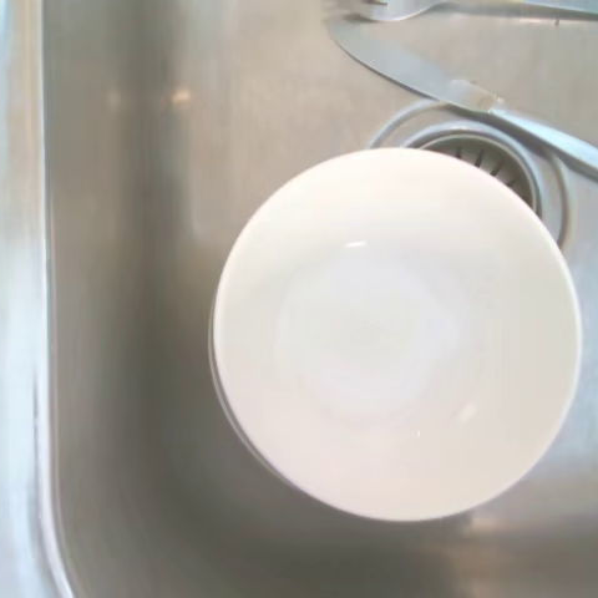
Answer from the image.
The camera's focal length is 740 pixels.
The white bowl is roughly 152 millimetres across.
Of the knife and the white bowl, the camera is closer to the white bowl.
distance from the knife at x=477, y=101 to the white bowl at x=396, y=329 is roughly 157 millimetres
